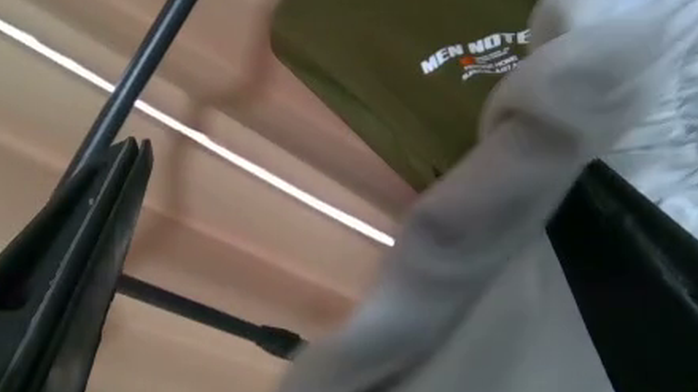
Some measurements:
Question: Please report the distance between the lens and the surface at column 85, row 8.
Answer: 54.5 centimeters

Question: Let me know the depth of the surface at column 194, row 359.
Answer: 81.1 centimeters

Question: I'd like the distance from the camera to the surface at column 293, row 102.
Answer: 73.0 centimeters

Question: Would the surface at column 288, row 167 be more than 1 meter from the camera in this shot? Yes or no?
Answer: No

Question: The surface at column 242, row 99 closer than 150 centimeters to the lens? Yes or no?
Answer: Yes

